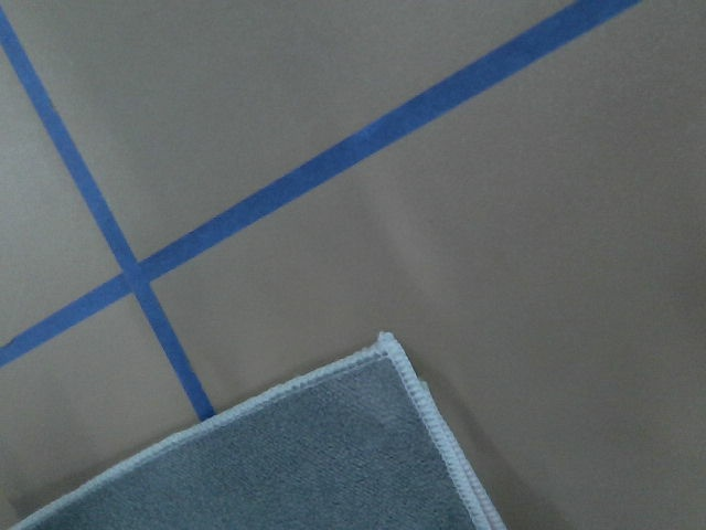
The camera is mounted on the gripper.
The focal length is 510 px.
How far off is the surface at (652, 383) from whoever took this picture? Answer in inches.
6.7
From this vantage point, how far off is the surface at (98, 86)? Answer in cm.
21.7
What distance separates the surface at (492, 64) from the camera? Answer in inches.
6.7
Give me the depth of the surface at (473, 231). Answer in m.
0.180
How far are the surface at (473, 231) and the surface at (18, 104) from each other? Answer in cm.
21.1
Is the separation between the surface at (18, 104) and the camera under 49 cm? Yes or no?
Yes.
